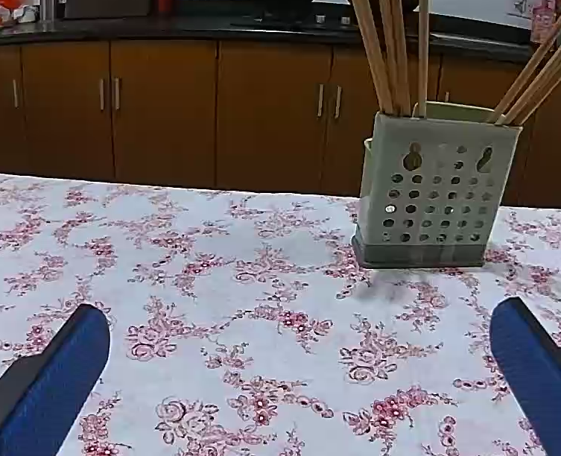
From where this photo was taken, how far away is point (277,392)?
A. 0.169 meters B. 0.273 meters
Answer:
B
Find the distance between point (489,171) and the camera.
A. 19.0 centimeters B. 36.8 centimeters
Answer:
B
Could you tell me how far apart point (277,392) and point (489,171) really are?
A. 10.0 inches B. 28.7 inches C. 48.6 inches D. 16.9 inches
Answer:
A
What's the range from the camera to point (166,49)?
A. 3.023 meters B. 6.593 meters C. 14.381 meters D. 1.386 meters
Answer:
D
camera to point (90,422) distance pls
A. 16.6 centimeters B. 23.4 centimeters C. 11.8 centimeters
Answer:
B
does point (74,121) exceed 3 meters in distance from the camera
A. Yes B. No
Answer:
B
